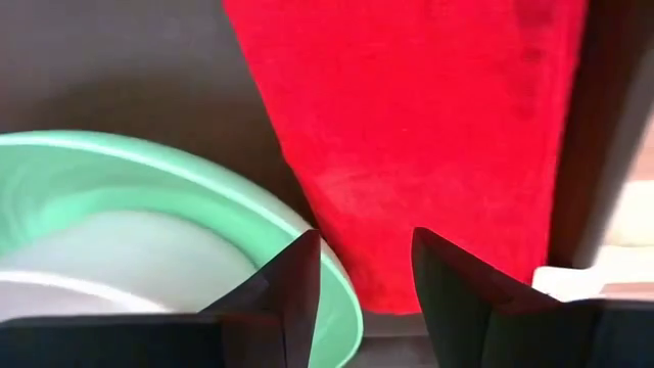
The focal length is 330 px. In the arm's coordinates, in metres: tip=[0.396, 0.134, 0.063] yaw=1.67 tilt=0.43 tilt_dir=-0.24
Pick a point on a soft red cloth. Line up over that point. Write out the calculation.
Soft red cloth: pixel (414, 87)
Spot straight below the gripper: (372, 145)
Offset right in the picture ~ 0.014 m
Offset up in the picture ~ 0.028 m
Picture right, in the arm's axes = (cos(yaw), sin(yaw)) = (cos(1.67), sin(1.67)) = (-0.099, 0.995)
Picture up, in the arm's axes = (-sin(yaw), cos(yaw)) = (-0.995, -0.099)
Move = offset right * picture right + offset up * picture up = 0.014 * (-0.099, 0.995) + 0.028 * (-0.995, -0.099) = (-0.029, 0.011) m
Target = tip + move = (0.396, 0.134) + (-0.029, 0.011) = (0.367, 0.145) m
Length of the move = sqrt((-0.029)**2 + 0.011**2) = 0.031 m
Lined up to begin with (within 0.02 m)? 0.031 >= 0.02, so no
